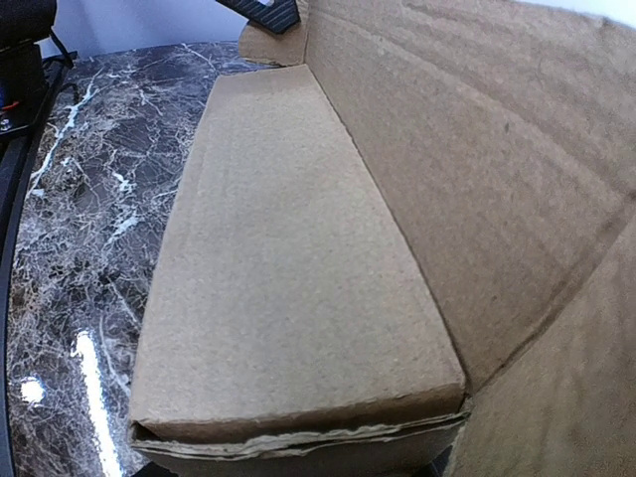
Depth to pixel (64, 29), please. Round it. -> about 15 inches
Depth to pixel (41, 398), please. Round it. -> about 4 inches
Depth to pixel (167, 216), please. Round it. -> about 8 inches
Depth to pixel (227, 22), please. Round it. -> about 20 inches
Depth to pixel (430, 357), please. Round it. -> about 2 inches
